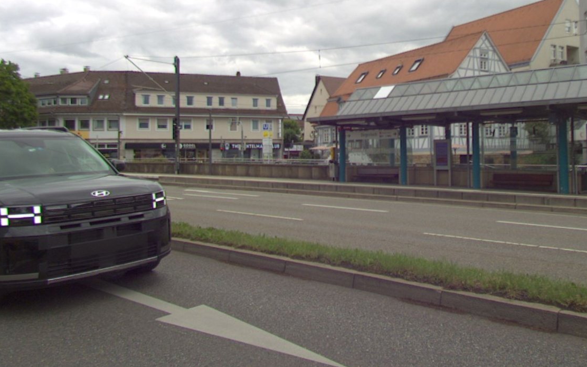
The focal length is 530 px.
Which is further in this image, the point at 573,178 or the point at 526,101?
the point at 526,101

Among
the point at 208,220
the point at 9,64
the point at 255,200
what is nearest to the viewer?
the point at 208,220

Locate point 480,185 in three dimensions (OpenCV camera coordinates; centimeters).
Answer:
(780, 8, 2144)

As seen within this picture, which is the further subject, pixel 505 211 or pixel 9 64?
pixel 9 64

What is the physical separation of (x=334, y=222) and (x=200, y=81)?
6390cm

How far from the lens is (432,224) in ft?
35.7

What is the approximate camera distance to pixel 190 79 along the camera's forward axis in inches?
2819

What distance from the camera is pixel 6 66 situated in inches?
2351

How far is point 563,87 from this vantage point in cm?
2008

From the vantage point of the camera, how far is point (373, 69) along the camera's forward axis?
2143 inches

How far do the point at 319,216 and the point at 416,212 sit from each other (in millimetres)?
3281

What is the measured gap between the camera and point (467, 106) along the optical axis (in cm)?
2220

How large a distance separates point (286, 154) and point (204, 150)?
1080 centimetres

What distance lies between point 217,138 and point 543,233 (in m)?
60.6

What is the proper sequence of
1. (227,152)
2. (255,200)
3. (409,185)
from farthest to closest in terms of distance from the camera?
1. (227,152)
2. (409,185)
3. (255,200)

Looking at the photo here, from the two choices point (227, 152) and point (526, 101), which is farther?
point (227, 152)

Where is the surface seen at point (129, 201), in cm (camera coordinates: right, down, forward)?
(-170, 17, 570)

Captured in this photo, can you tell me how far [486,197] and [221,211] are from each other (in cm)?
1014

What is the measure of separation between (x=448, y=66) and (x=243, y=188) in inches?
1030

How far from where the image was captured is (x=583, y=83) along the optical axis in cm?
1978

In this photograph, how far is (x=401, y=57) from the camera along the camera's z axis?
167 ft

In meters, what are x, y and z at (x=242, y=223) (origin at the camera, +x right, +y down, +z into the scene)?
(-1.03, 0.78, 10.98)

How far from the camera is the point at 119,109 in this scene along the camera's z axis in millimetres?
65261
